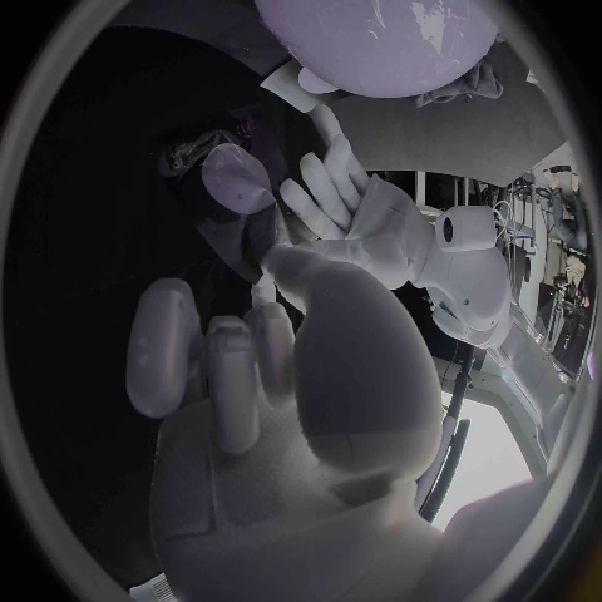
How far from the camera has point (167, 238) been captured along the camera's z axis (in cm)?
38.8

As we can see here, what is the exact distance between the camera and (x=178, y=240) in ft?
1.363

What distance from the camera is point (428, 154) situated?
35.6 centimetres

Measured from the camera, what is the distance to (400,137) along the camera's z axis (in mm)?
332

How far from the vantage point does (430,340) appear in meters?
2.386

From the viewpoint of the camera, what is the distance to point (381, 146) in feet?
1.312

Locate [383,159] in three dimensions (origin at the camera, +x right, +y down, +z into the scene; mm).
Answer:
(311, -404, 480)

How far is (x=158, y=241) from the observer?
1.212ft

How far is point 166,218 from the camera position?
14.69 inches

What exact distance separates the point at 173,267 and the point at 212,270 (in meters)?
0.133

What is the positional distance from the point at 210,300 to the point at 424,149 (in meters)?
0.789

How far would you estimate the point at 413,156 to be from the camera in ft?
1.305

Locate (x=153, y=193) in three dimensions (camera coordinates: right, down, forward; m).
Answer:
(-0.390, -0.234, 0.329)

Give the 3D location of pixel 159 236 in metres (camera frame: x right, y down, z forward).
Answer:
(-0.381, -0.144, 0.370)
